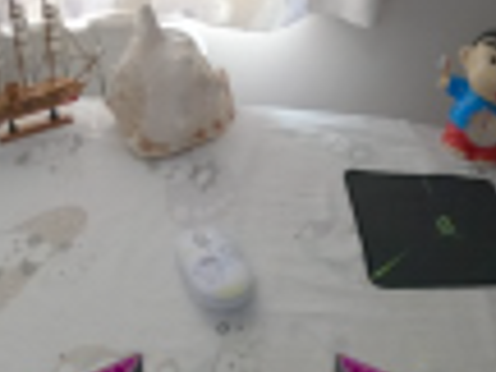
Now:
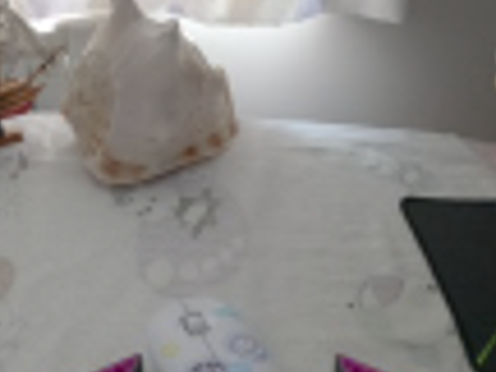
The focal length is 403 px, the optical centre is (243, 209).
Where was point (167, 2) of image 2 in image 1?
[180, 7]
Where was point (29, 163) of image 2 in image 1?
[83, 140]
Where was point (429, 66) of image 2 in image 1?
[399, 59]
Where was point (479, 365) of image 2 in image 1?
[375, 279]
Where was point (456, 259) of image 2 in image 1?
[376, 213]
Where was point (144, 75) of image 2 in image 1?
[169, 85]
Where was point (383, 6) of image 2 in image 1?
[357, 13]
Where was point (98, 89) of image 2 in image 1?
[136, 91]
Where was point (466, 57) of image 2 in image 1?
[432, 52]
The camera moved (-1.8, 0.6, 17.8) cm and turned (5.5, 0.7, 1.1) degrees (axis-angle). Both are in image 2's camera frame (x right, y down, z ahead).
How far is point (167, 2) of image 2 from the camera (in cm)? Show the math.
Same point in image 1: (180, 7)
Lens distortion: too large to triangulate
Depth ≈ 57.7 cm
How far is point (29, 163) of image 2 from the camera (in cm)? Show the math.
Same point in image 1: (83, 140)
Lens distortion: too large to triangulate
Depth ≈ 39.2 cm
